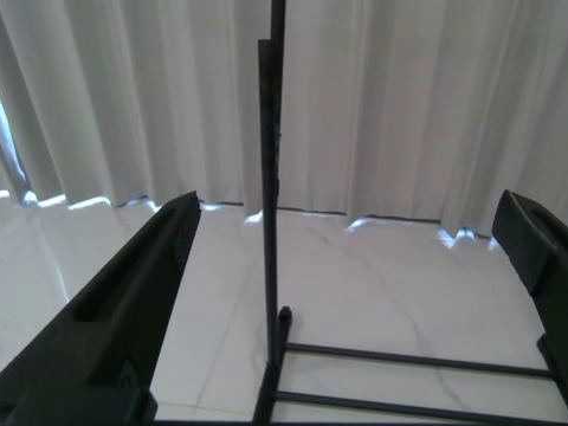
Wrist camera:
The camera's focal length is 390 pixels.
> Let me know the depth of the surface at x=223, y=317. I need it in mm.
Around 1072 millimeters.
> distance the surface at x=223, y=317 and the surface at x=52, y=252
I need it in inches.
Just about 24.5 inches.
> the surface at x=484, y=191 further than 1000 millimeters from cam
Yes.
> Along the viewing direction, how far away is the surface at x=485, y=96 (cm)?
Its depth is about 115.2 centimeters.
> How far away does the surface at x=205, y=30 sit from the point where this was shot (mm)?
Somewhere near 1187 millimeters.
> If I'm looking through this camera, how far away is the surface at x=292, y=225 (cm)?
The surface at x=292, y=225 sits about 143.0 centimeters away.
